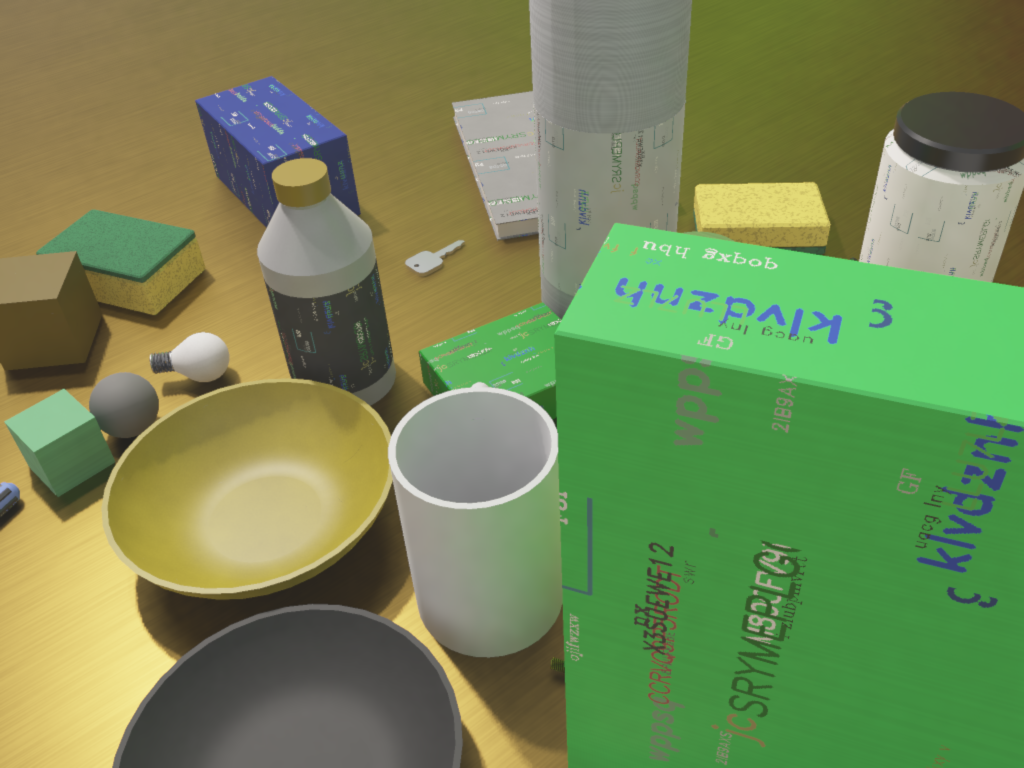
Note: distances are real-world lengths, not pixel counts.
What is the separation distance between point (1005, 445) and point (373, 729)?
1.054 ft

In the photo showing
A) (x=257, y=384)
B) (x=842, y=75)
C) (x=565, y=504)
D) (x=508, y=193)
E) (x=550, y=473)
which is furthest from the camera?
(x=842, y=75)

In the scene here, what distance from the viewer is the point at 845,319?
0.813ft

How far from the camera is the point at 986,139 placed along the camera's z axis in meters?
0.57

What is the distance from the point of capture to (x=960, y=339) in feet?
0.79

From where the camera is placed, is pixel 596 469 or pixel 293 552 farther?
pixel 293 552

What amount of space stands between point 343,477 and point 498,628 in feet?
0.48

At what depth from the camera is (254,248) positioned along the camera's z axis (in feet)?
2.50

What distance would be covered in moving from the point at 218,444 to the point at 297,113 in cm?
31.3

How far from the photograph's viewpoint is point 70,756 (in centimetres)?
45.4

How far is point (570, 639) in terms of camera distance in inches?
13.33

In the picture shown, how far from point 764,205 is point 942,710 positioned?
1.600 ft

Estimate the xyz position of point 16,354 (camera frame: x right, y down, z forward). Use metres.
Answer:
(-0.329, -0.020, 0.658)

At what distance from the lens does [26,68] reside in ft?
3.41

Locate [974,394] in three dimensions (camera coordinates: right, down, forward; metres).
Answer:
(0.105, 0.002, 0.225)

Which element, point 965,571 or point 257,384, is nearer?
point 965,571

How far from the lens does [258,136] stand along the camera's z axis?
74.8 centimetres
